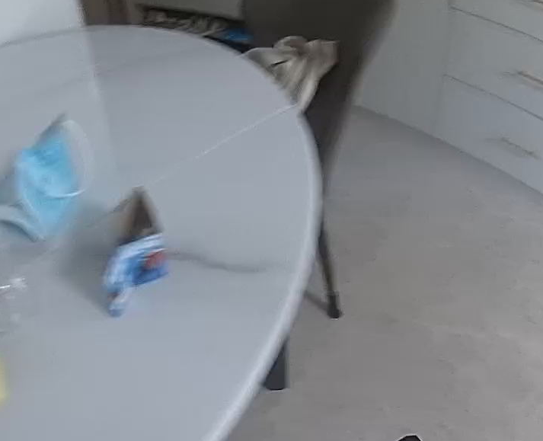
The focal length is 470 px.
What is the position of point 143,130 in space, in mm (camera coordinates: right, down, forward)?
(-153, -114, 559)

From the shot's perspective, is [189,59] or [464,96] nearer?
[189,59]

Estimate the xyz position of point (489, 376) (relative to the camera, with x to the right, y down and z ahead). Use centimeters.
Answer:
(61.9, 39.5, 115.2)

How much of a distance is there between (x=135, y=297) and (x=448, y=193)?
5.332ft

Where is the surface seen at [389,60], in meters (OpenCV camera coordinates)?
(0.533, -0.715, 1.954)

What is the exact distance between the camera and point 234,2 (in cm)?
231.2

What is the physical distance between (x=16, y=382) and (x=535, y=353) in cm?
137.4

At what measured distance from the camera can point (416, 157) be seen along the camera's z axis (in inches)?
76.18

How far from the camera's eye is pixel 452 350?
1.213m

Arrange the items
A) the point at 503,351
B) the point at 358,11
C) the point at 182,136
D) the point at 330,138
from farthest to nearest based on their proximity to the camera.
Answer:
the point at 503,351, the point at 330,138, the point at 358,11, the point at 182,136

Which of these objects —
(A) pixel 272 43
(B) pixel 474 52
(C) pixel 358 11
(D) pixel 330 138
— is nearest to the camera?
(C) pixel 358 11

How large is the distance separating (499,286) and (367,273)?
18.16 inches

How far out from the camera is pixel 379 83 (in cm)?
205.1

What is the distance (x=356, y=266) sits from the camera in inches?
56.78

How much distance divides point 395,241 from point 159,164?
117.3cm

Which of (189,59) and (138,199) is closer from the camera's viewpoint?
(138,199)

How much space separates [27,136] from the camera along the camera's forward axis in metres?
0.566

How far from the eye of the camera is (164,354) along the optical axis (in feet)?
1.035

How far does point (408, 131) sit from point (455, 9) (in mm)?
645

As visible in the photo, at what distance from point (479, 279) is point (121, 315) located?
53.13 inches

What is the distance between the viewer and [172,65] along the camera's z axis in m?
0.722

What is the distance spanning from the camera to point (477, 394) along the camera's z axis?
111.0cm
